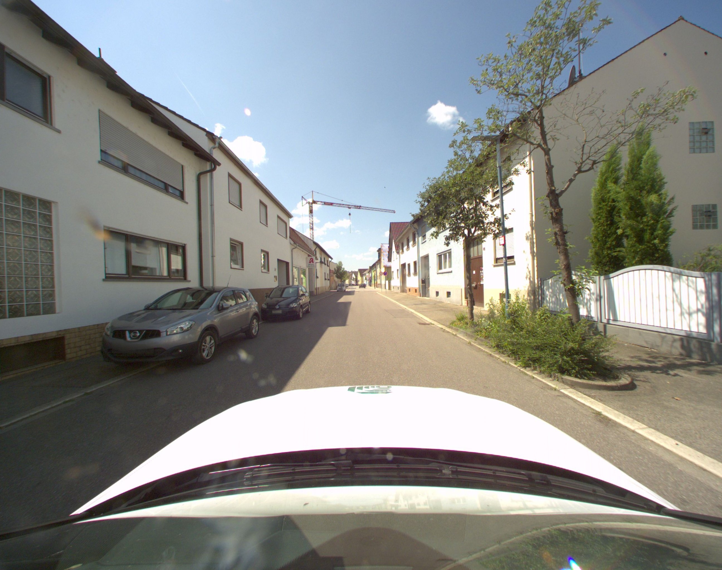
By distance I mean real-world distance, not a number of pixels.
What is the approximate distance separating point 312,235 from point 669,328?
3014 inches

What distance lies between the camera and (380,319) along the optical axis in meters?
11.3

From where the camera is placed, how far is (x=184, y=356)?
5.19 m

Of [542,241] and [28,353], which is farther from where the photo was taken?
[542,241]

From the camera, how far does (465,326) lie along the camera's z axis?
8094 mm

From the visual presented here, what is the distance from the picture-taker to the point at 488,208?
6827mm

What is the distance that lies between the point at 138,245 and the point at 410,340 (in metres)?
10.7

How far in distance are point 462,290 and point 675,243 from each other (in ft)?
26.1

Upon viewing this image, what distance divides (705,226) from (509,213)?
6.34m

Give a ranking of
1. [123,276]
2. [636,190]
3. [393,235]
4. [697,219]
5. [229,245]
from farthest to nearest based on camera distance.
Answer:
[393,235], [229,245], [697,219], [123,276], [636,190]

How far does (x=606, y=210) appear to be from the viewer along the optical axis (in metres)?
7.45

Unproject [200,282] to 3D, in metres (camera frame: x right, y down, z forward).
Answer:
(-6.31, -0.05, 10.30)

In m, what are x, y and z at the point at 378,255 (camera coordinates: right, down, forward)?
(3.49, -7.47, 72.95)

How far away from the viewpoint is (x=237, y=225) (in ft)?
43.0

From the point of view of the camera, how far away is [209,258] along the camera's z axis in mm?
10607

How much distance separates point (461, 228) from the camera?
8579mm

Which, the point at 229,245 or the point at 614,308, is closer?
the point at 614,308

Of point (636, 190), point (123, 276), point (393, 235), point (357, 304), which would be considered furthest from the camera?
point (393, 235)

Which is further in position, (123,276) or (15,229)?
(123,276)

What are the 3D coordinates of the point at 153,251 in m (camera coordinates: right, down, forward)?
(-6.83, -1.01, 8.67)

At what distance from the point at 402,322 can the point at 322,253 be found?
37.7 m

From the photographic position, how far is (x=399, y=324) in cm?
996

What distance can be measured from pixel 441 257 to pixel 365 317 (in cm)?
908
